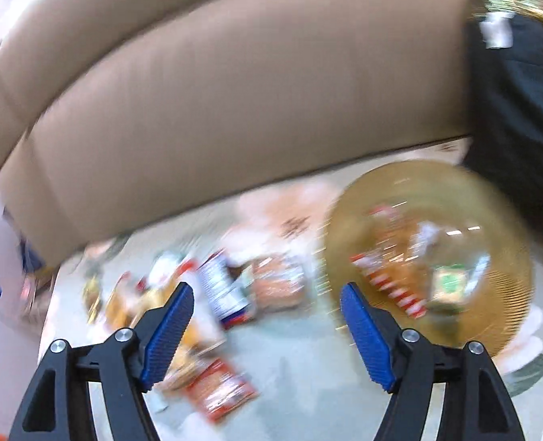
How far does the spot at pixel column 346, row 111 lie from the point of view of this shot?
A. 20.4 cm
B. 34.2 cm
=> B.
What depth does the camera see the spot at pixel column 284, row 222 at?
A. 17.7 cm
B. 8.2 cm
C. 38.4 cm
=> C.
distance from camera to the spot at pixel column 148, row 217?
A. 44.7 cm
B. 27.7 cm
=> A.
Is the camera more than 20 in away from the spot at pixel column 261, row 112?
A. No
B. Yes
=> A.
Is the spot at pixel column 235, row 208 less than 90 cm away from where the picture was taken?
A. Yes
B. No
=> A.
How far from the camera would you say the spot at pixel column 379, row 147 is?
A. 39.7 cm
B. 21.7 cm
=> A.
